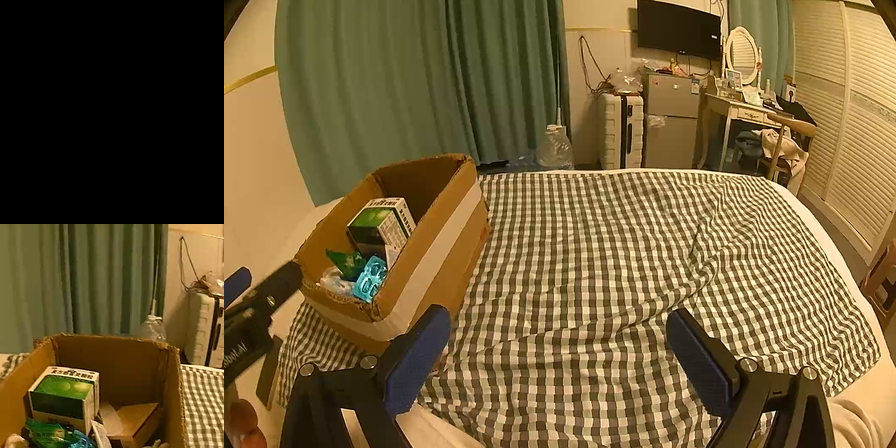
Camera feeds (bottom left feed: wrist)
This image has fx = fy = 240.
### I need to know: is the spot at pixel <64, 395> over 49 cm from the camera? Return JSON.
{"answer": false}

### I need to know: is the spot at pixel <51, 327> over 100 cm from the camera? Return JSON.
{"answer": true}

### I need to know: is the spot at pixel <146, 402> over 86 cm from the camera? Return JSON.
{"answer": false}

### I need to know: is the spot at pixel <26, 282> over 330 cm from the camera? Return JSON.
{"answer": false}

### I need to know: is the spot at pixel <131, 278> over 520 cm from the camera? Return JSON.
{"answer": false}

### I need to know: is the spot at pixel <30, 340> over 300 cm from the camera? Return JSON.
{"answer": false}

